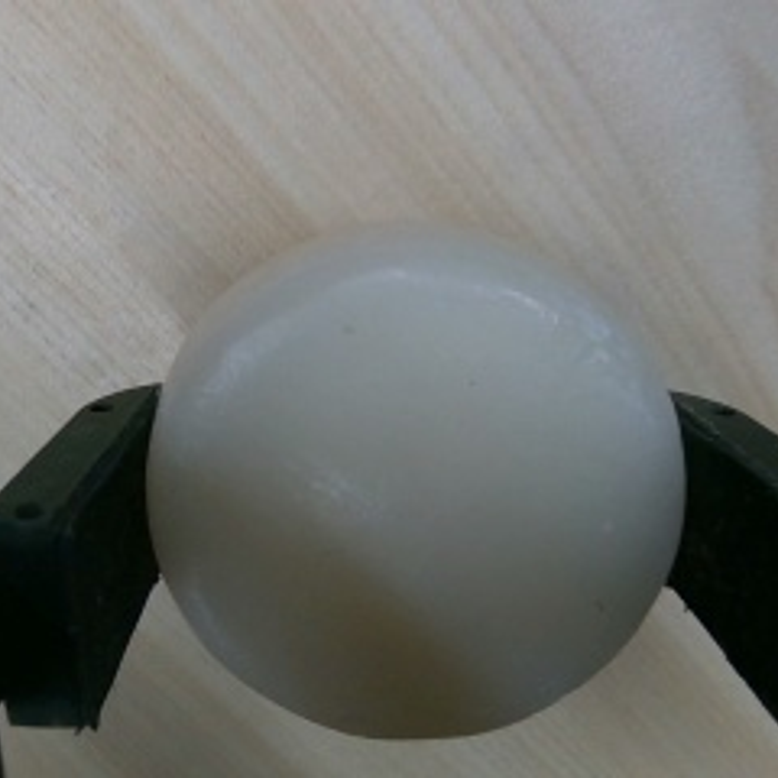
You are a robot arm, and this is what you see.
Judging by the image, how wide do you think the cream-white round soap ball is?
About 2.4in.
